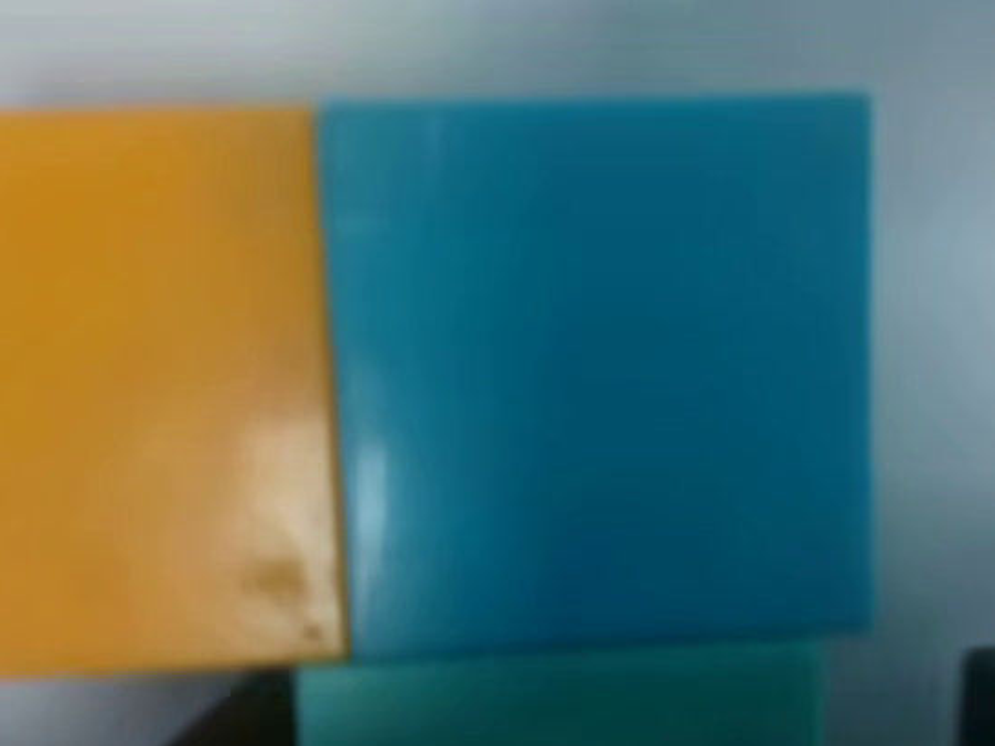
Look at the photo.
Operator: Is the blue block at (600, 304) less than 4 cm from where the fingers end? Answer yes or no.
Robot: No
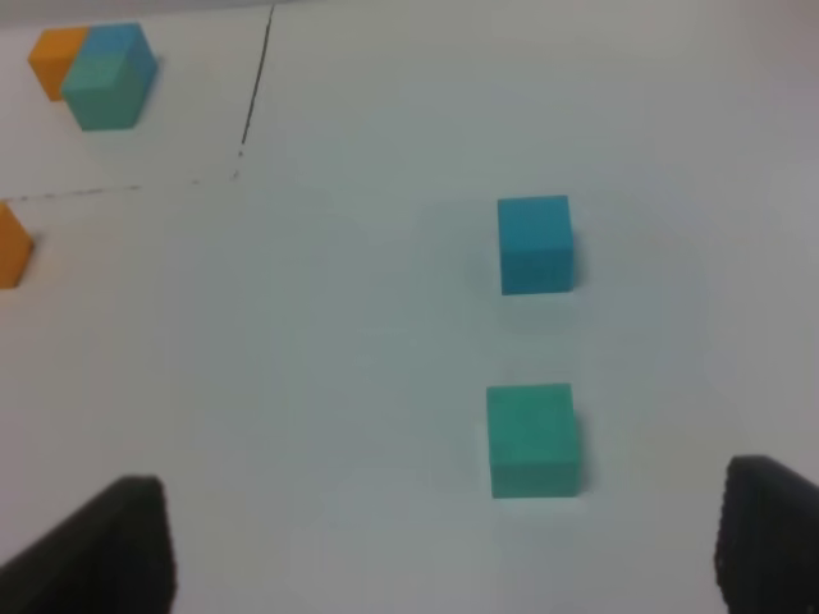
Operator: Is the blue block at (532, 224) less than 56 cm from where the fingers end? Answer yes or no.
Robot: Yes
